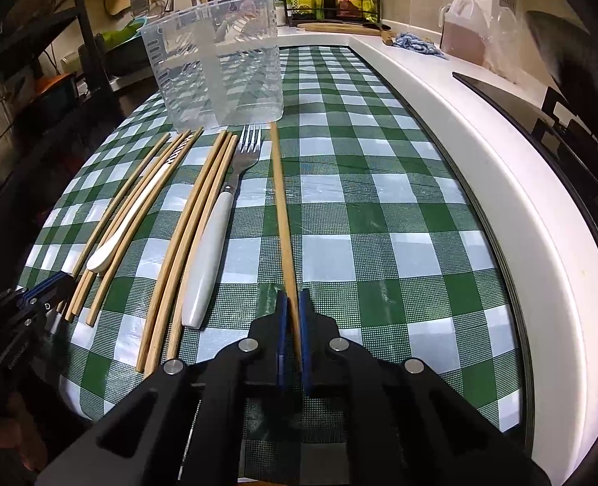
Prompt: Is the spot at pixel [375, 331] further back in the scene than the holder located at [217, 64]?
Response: no

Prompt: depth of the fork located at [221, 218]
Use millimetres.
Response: 155 mm

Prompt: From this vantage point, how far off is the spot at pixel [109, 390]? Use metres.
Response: 0.092 m

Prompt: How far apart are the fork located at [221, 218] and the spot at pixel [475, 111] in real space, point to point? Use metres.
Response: 0.248 m

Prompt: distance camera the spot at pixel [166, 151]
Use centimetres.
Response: 22.5 cm

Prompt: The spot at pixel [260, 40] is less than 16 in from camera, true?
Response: yes

